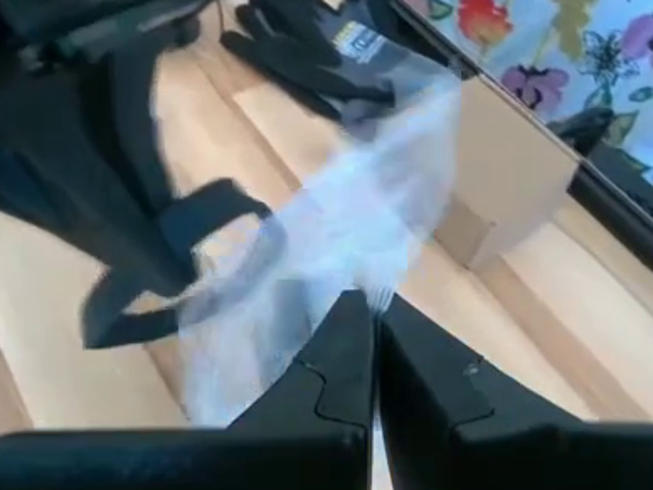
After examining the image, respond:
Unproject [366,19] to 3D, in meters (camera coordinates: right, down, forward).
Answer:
(0.035, -0.200, 0.476)

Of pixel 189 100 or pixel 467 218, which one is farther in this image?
pixel 189 100

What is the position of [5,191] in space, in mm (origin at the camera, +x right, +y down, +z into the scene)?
(-86, -14, 144)

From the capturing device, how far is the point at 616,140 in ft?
3.888

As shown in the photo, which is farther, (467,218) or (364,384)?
(467,218)

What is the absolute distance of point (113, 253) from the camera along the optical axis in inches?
6.01

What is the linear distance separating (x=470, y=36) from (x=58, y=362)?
4.383 ft

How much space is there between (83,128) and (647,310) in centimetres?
39.2

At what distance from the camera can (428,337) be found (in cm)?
8.3

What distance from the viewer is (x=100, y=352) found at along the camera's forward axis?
0.316 metres

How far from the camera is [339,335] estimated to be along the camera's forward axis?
0.083 m

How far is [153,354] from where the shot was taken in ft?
1.052

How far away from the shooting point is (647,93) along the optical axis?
3.605 ft

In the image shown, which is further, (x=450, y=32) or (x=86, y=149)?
(x=450, y=32)

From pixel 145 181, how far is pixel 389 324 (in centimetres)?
9.7

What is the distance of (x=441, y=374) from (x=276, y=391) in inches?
0.85

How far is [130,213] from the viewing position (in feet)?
0.500

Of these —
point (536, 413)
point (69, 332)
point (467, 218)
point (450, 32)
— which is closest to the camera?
point (536, 413)

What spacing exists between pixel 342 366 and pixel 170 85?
1.355 feet

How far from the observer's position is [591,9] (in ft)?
3.670

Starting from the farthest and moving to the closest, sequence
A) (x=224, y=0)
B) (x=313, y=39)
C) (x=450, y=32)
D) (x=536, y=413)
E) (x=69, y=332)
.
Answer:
(x=450, y=32) → (x=224, y=0) → (x=313, y=39) → (x=69, y=332) → (x=536, y=413)

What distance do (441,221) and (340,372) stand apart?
320 millimetres

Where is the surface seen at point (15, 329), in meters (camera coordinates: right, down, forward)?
(-0.180, 0.049, 0.315)
